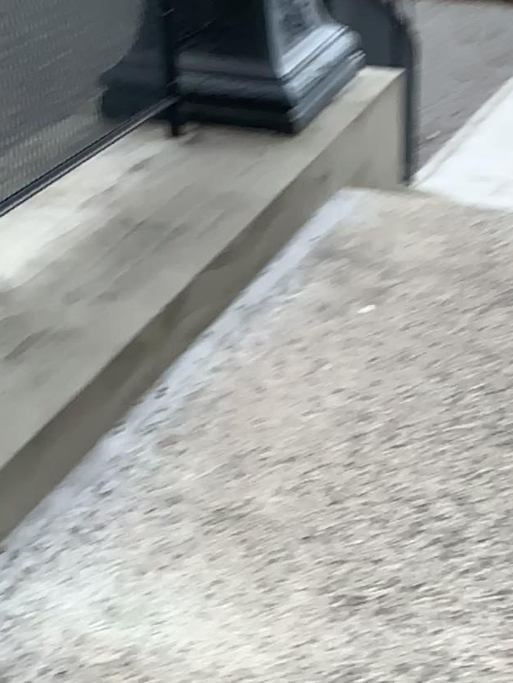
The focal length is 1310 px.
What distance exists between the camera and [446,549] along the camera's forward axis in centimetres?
230

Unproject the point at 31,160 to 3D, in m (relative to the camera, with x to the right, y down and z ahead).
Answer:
(-0.53, -0.43, 3.16)

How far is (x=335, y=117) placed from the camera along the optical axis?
3941 millimetres

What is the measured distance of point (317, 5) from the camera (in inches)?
183

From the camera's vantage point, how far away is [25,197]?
3298mm

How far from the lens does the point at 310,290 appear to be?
329 centimetres

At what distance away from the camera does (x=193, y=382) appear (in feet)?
9.41

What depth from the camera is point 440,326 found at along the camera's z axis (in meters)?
3.08

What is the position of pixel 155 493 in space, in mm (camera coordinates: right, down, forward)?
(-190, 290, 2486)

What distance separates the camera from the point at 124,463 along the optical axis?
2582mm

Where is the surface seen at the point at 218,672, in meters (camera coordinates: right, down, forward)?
(-0.06, 0.52, 2.04)

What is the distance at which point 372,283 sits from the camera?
331 cm
